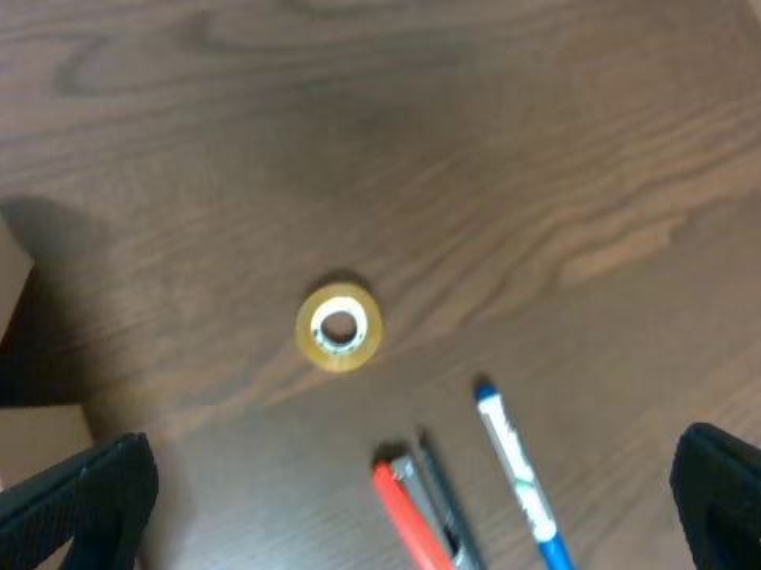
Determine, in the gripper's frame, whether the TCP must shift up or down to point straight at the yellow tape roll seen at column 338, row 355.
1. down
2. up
1. down
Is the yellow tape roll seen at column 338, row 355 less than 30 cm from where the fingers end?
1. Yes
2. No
1. Yes
